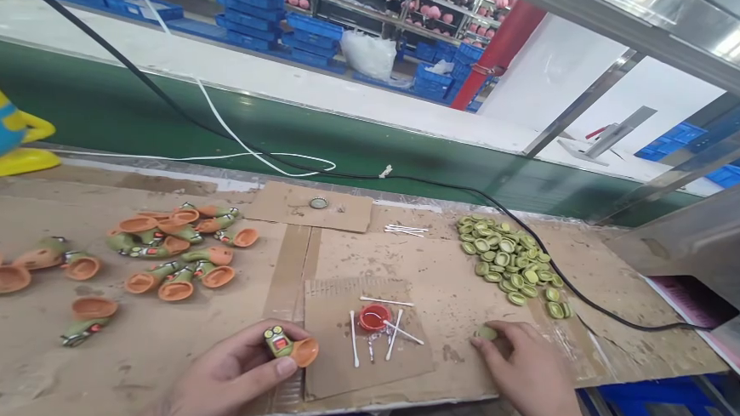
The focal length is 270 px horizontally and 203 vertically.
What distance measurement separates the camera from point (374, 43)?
2.938 metres

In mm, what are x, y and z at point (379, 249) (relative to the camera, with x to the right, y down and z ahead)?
(17, 91, 447)

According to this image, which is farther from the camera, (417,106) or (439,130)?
(417,106)

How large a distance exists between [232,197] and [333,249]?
205 mm

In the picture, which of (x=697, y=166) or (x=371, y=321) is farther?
(x=697, y=166)

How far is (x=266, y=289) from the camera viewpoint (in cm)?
35.9

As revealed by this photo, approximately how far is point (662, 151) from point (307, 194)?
2471 millimetres

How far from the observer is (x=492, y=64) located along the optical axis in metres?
1.560

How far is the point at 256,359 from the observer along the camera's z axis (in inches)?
10.26

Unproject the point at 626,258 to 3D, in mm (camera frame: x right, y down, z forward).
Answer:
(623, 162, 576)

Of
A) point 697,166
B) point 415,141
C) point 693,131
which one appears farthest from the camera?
point 693,131

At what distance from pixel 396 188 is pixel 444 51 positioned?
18.542 ft

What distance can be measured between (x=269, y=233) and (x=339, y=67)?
3.386m

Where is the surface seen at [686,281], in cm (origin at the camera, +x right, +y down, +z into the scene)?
(79.3, 24.2, 57.5)

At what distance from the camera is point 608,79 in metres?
0.703

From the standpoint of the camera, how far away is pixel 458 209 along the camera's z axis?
1.902 feet

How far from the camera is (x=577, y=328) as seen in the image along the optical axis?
0.405 metres

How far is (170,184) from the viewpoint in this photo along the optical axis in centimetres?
46.6

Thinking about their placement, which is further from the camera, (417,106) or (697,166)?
(417,106)

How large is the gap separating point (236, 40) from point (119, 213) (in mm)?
3432

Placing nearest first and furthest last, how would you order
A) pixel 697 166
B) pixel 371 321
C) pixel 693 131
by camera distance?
pixel 371 321 → pixel 697 166 → pixel 693 131

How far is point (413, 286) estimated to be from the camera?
0.401 m

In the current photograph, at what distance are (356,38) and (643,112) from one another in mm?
2889
